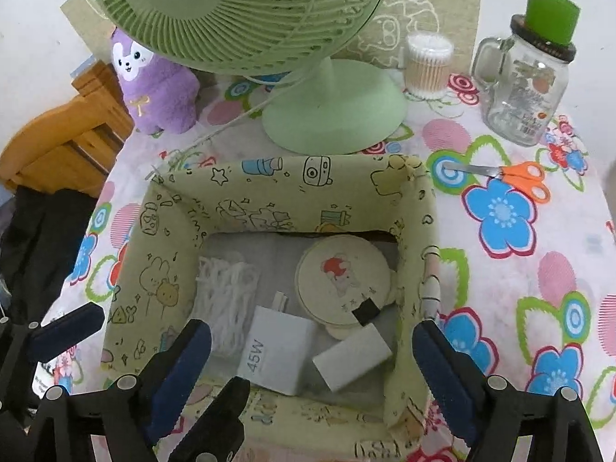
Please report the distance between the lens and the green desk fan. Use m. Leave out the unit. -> 0.113
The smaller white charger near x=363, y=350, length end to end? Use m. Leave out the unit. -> 0.045
